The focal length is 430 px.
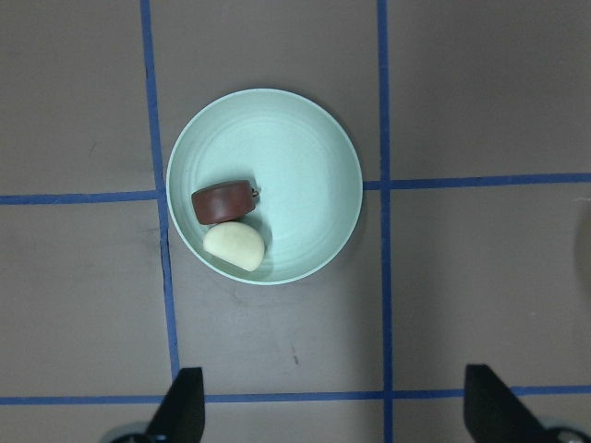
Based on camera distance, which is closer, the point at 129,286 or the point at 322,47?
the point at 322,47

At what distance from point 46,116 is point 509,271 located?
0.529m

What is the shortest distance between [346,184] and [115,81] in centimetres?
26.8

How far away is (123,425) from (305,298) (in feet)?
0.874

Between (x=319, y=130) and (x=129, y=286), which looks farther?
(x=129, y=286)

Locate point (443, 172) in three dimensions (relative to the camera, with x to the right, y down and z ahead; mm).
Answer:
(153, -52, 455)

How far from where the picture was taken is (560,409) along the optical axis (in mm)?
484

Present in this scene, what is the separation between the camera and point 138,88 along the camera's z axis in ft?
1.486

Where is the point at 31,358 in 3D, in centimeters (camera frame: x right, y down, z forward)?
(-31.2, 16.1, 49.6)

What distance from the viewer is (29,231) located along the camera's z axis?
0.476 meters

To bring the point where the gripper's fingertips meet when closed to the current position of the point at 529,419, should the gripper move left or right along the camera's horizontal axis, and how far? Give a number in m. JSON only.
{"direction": "right", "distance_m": 0.049}

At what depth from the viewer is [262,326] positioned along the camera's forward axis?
48.3 centimetres

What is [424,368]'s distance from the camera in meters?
0.484

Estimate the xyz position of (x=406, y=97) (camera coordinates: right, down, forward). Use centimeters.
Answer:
(11.2, -12.9, 44.6)

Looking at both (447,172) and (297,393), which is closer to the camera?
(447,172)

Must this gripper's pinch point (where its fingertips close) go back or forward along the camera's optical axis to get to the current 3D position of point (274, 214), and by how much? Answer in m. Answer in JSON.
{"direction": "forward", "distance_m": 0.303}

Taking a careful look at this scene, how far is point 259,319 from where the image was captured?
1.580ft

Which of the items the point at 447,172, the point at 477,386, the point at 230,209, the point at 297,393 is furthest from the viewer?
the point at 297,393

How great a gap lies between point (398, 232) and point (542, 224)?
15.4 centimetres

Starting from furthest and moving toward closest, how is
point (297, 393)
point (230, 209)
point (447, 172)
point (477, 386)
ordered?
point (297, 393) > point (447, 172) > point (230, 209) > point (477, 386)

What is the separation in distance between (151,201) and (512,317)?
16.48 inches

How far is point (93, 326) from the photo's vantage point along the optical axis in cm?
48.8

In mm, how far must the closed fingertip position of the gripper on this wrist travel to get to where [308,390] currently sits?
358

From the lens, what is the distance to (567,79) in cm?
43.9

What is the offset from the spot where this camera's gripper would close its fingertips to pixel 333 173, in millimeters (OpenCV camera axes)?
(25, -109, 293)

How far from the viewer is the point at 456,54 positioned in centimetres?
43.9

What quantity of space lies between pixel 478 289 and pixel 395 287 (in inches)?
3.58
